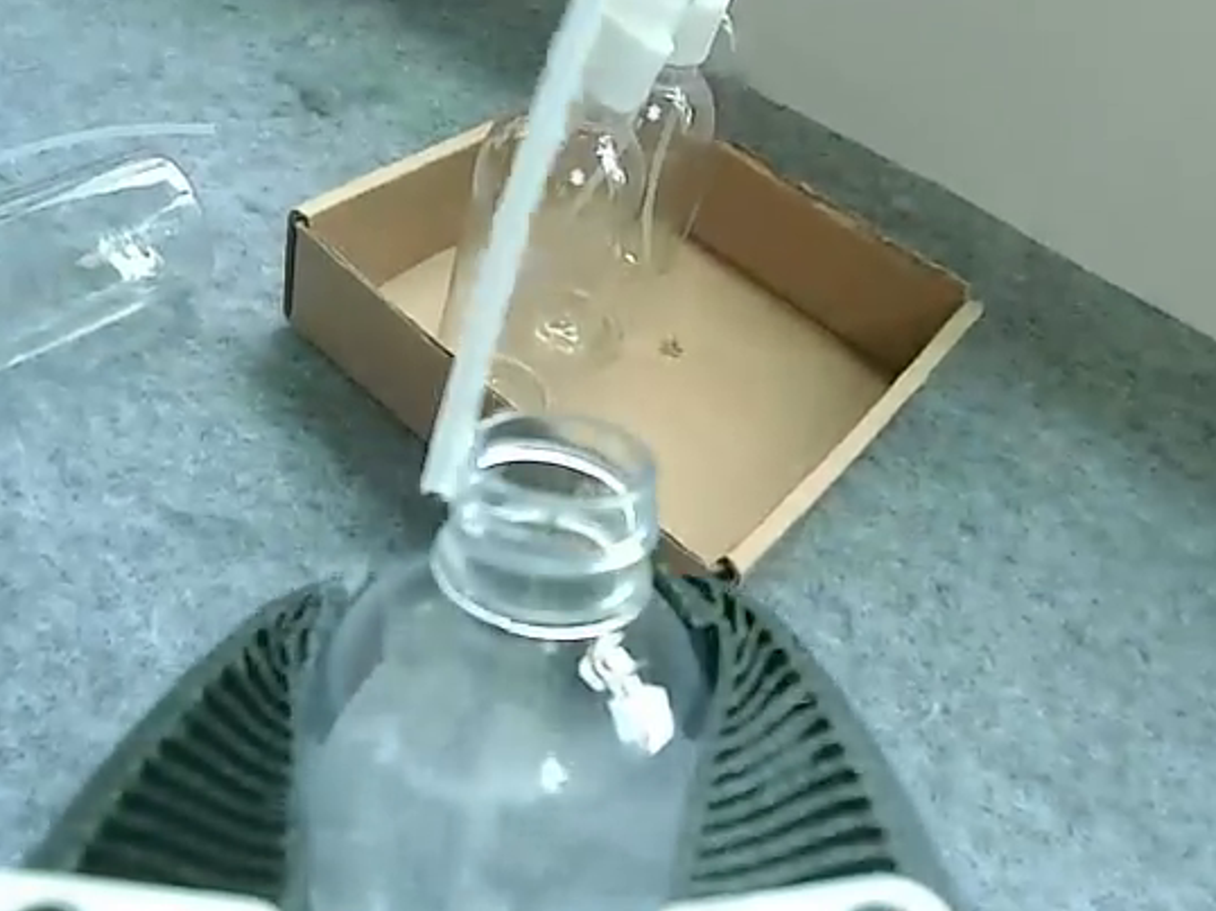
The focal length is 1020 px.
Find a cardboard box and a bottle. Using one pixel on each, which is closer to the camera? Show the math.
Cardboard box: pixel (792, 326), depth ≈ 35.7 cm
Bottle: pixel (511, 719), depth ≈ 9.8 cm
Compare the depths: 9.8 < 35.7
Closer: bottle
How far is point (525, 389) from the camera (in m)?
0.304
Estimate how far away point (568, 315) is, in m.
0.298
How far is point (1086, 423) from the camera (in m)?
0.361
